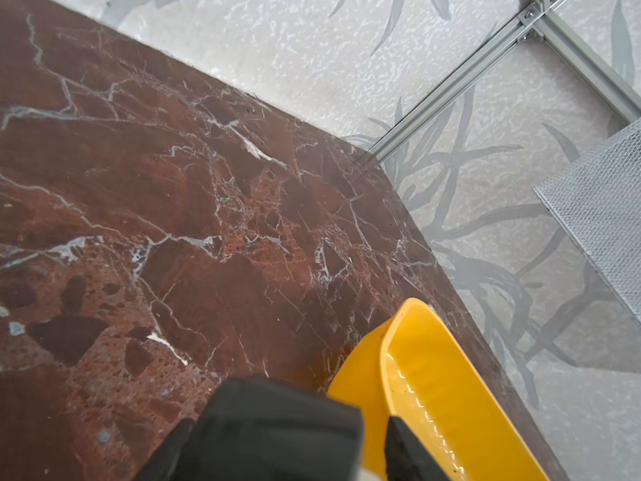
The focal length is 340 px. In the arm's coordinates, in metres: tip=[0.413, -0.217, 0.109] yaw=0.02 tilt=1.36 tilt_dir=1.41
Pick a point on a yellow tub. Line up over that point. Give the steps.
Yellow tub: pixel (407, 373)
Spot straight below the gripper: (288, 438)
Offset right in the image ≈ 0.232 m
Offset up in the image ≈ 0.130 m
Image right, in the arm's axes = (cos(yaw), sin(yaw)) = (cos(0.02), sin(0.02)) = (1.000, 0.020)
Image up, in the arm's axes = (-sin(yaw), cos(yaw)) = (-0.020, 1.000)
Move = offset right × image right + offset up × image up = 0.232 × (1.000, 0.020) + 0.130 × (-0.020, 1.000) = (0.229, 0.135) m
Goal = tip + move = (0.413, -0.217) + (0.229, 0.135) = (0.642, -0.082) m
Distance to move = √(0.229² + 0.135²) = 0.266 m
Already lined up (within 0.02 m)? 0.266 ≥ 0.02, so no
